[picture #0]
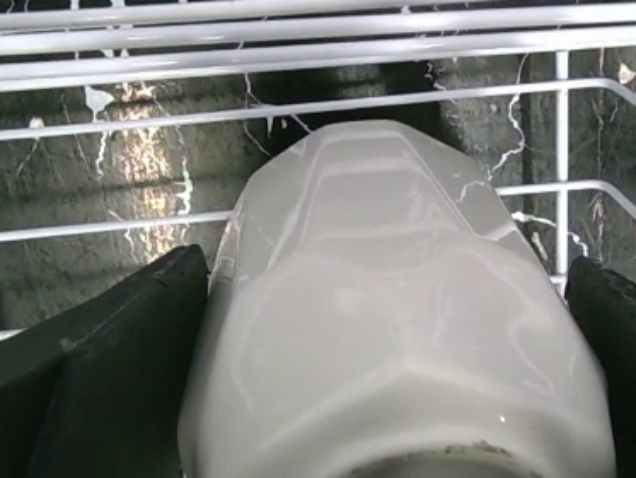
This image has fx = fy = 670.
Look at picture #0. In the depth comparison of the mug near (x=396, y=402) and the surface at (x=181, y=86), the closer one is the mug near (x=396, y=402).
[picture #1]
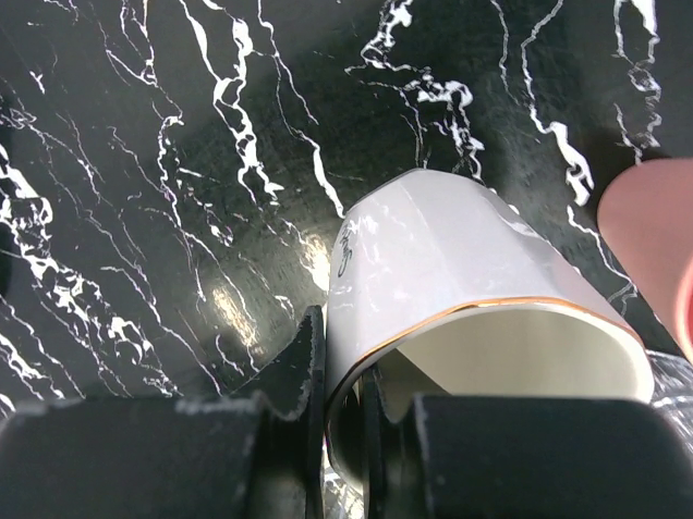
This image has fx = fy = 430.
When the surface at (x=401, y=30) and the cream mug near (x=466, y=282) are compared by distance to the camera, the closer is the cream mug near (x=466, y=282).
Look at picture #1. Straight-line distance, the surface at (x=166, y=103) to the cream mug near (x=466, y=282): 270 millimetres.
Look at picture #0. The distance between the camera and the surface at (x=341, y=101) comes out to 208 millimetres.
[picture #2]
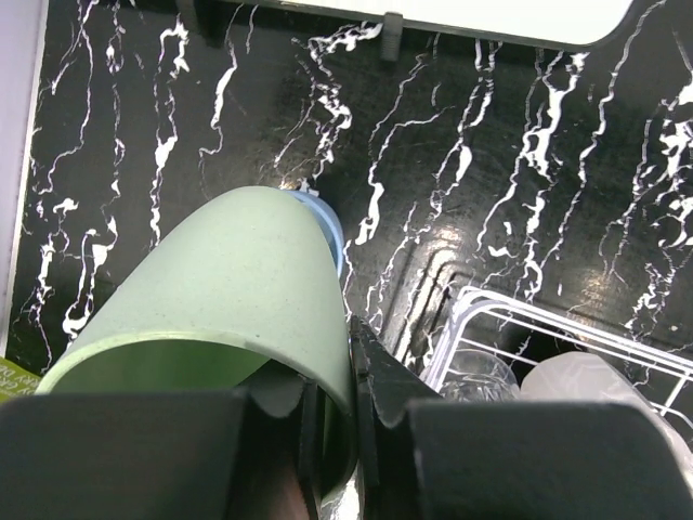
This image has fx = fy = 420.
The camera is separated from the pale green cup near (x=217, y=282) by 95 millimetres.
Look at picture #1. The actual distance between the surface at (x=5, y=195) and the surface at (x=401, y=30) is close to 332 millimetres.
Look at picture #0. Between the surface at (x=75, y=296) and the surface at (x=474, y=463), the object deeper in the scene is the surface at (x=75, y=296).
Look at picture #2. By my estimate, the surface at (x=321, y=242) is 145 millimetres from the camera.
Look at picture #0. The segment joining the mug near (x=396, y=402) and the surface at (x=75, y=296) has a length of 167 millimetres.
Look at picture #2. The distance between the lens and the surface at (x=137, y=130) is 340 millimetres.
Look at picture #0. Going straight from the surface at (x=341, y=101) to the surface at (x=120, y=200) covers 77 millimetres.
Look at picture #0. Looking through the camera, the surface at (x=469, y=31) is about 198 millimetres away.
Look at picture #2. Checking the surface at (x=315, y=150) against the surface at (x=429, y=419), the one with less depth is the surface at (x=429, y=419).
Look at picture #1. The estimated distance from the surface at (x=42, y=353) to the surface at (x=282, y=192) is 291 millimetres.
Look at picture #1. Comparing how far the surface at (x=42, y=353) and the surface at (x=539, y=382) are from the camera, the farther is the surface at (x=42, y=353).
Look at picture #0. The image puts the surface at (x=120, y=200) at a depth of 219 millimetres.
